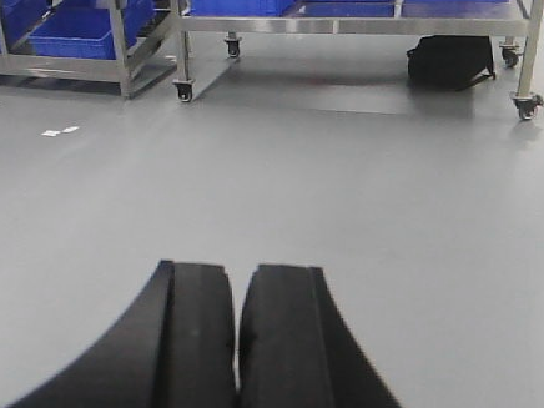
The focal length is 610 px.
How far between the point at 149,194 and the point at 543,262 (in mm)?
1148

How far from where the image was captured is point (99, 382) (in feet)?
0.261

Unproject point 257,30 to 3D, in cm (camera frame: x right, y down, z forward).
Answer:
(-5.9, -72.1, 253.1)

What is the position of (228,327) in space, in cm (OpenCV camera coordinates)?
(-0.7, 2.0, 10.3)

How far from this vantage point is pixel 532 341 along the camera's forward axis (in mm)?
1400

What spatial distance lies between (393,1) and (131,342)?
9.167ft

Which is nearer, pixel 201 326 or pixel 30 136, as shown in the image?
pixel 201 326

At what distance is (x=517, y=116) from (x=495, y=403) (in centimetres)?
149.2

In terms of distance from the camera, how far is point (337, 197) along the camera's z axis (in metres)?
1.945

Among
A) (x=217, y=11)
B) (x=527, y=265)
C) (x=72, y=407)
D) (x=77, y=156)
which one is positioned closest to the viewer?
(x=72, y=407)

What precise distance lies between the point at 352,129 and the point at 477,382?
128.0 cm

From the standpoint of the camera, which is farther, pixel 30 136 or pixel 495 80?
pixel 495 80

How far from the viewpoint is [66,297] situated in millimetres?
1534

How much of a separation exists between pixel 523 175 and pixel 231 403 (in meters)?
2.119

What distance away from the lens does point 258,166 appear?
214.0 cm

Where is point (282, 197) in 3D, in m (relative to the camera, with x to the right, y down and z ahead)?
(0.033, -0.020, 1.951)

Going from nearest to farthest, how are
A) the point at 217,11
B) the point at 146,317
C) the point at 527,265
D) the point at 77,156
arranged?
the point at 146,317, the point at 527,265, the point at 77,156, the point at 217,11

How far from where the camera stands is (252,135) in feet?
7.759

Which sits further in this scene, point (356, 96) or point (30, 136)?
point (356, 96)

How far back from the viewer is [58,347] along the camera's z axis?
1.381 metres

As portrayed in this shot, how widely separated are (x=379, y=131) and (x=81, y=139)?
3.809 feet

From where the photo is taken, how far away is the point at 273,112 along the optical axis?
2.564 m

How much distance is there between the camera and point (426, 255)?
1.675 meters
